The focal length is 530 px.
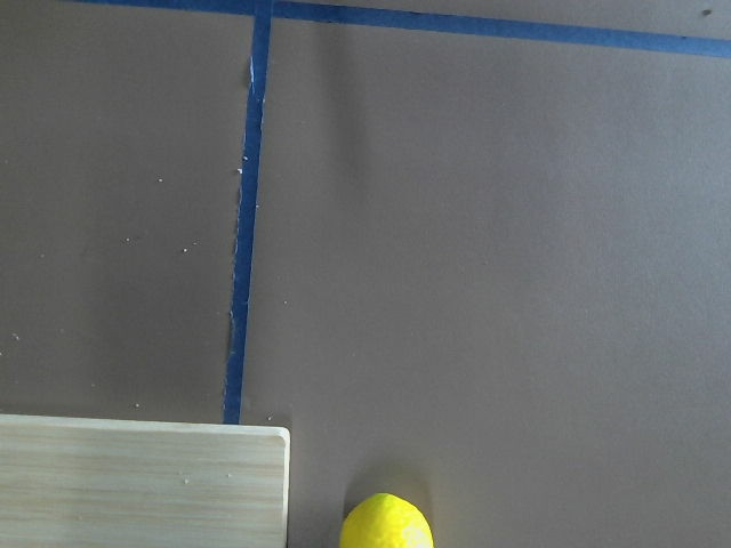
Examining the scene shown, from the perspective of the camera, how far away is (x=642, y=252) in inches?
12.51

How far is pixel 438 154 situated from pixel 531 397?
0.513 ft

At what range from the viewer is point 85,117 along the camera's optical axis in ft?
1.019

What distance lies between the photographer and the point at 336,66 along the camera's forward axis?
12.30 inches

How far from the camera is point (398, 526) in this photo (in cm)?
27.9

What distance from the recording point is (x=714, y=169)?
0.318 metres

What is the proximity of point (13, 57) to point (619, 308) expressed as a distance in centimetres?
39.0

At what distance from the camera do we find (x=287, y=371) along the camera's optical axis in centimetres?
31.5

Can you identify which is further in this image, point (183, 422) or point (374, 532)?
point (183, 422)

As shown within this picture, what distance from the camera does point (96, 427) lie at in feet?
0.995

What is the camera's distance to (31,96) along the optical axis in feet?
1.016

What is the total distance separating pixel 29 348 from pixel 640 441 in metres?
0.370

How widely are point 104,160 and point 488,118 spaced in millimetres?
228

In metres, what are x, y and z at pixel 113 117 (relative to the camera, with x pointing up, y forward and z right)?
(0.092, 0.311, -0.149)

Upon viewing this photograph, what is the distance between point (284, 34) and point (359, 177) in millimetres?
95

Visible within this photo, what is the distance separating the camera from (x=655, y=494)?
1.050ft

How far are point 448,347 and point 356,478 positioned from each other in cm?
9.6

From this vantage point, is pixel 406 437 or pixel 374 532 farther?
pixel 406 437

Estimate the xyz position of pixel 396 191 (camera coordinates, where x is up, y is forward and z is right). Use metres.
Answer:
(0.048, 0.314, 0.018)

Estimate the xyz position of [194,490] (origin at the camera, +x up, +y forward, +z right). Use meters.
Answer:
(-0.126, 0.305, -0.100)
